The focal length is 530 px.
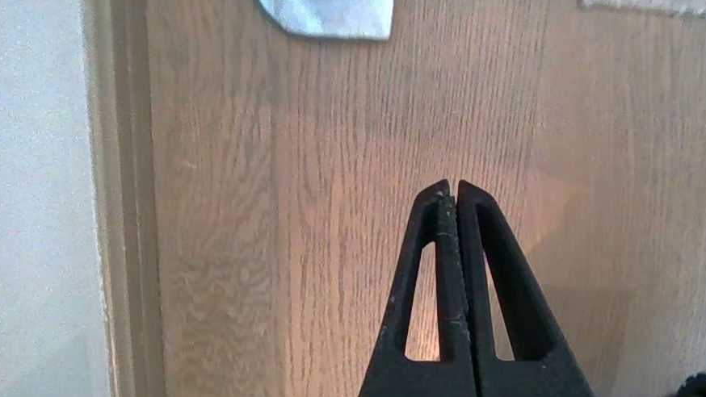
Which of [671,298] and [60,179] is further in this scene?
[671,298]

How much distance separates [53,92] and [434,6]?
0.32 metres

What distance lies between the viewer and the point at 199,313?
1.901ft

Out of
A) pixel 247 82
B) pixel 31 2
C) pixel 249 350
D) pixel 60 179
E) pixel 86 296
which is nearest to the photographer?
pixel 31 2

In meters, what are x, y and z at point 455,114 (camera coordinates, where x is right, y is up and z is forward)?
(0.101, 0.082, 0.513)

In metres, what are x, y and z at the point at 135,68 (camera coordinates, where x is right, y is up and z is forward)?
(-0.195, 0.117, 0.506)

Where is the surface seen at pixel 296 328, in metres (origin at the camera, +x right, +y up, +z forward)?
(-0.061, -0.142, 0.575)

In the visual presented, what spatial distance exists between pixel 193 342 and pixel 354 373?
7.01 inches

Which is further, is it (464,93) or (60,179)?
(464,93)

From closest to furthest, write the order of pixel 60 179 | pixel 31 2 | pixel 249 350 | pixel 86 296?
1. pixel 31 2
2. pixel 60 179
3. pixel 86 296
4. pixel 249 350

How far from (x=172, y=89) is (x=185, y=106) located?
0.02 m

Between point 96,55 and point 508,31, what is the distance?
1.172 feet

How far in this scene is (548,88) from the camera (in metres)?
0.50

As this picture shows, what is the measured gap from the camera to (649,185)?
19.90 inches

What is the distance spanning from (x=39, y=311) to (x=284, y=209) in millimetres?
224

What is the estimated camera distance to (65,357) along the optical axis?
45.7 cm

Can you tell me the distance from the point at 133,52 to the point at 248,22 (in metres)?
0.10

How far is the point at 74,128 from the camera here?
0.45 meters

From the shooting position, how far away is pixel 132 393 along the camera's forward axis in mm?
537

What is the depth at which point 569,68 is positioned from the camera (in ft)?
1.62

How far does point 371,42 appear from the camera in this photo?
507 mm

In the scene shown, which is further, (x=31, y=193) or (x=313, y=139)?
(x=313, y=139)

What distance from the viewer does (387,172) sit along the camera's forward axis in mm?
532
